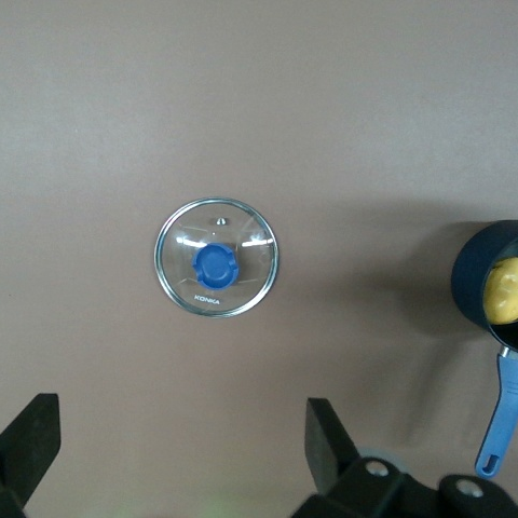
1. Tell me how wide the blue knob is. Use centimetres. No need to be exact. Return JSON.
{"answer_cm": 5}
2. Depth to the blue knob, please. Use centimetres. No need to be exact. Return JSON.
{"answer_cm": 54}
